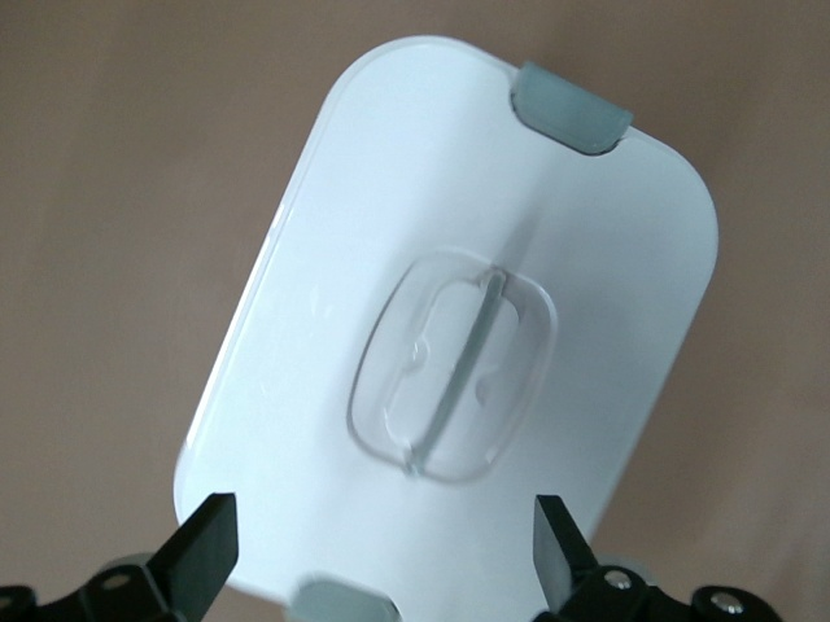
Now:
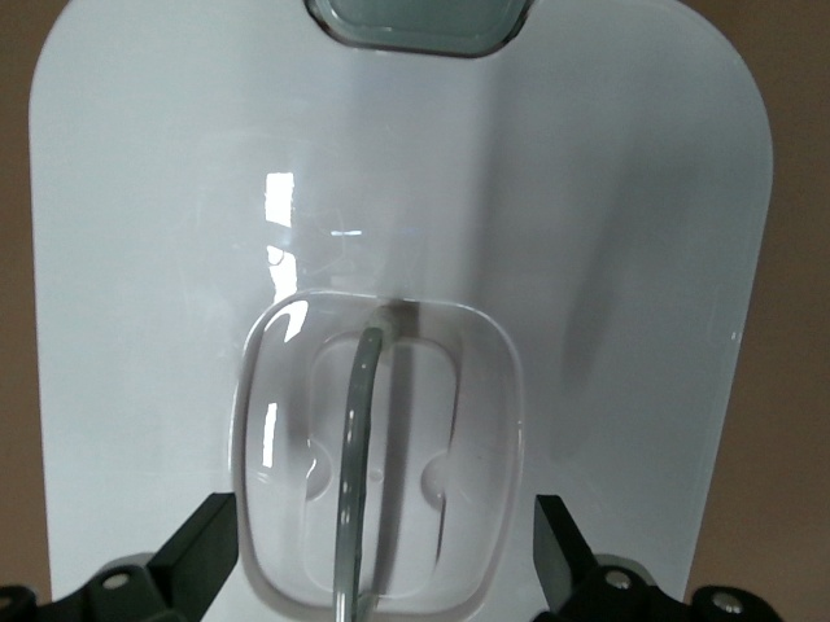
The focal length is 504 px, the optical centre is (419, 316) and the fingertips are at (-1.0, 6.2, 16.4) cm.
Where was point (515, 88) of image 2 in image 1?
[601, 178]
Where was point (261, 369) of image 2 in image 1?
[405, 283]
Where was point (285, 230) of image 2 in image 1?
[452, 210]
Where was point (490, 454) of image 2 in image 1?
[519, 382]
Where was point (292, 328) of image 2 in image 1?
[432, 266]
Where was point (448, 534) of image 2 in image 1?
[479, 424]
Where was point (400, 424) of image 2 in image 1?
[476, 344]
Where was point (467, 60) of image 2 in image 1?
[582, 155]
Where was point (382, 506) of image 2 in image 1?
[447, 391]
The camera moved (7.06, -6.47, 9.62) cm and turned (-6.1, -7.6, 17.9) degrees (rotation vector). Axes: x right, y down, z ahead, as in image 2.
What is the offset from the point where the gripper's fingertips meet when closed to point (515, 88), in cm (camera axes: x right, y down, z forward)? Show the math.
Match in image 1: (601, 178)
Lens distortion: small
Corrected for the turn = (601, 178) rotated by (6.1, 7.6, -17.9) degrees = (623, 44)
Shift in x = 623 - 515 = 108 px
Pixels from centre = 623 - 419 = 204 px
Depth = (focal length · move right - pixels from centre · move ahead) / shift = (504 · 7.06 - 204 · 9.62) / 108 = (3558.24 - 1962.48) / 108 = 1595.76 / 108 = 14.8 cm
Right of the camera = (x - centre x) · depth / focal length = (515 - 419) · 14.8 / 504 = 2.8 cm
Down from the camera = (y - centre y) · depth / focal length = (88 - 316) · 14.8 / 504 = -6.7 cm
Offset = (right, down, depth) - fingertips = (2.8, -6.7, 14.8) - (-1.0, 6.2, 16.4) = (3.8, -12.9, -1.6) cm
Between the fingers? no
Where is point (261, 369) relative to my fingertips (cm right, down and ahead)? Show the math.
Match in image 1: (405, 283)
Lens distortion: small
Corrected for the turn = (405, 283) rotated by (6.1, 7.6, -17.9) degrees = (453, 225)
Shift in x = 453 - 261 = 192 px
Pixels from centre = 453 - 419 = 34 px
Depth = (focal length · move right - pixels from centre · move ahead) / shift = (504 · 7.06 - 34 · 9.62) / 192 = (3558.24 - 327.08) / 192 = 3231.16 / 192 = 16.8 cm
Right of the camera = (x - centre x) · depth / focal length = (261 - 419) · 16.8 / 504 = -5.3 cm
Down from the camera = (y - centre y) · depth / focal length = (369 - 316) · 16.8 / 504 = 1.8 cm
Offset = (right, down, depth) - fingertips = (-5.3, 1.8, 16.8) - (-1.0, 6.2, 16.4) = (-4.3, -4.4, 0.4) cm
Between the fingers? no
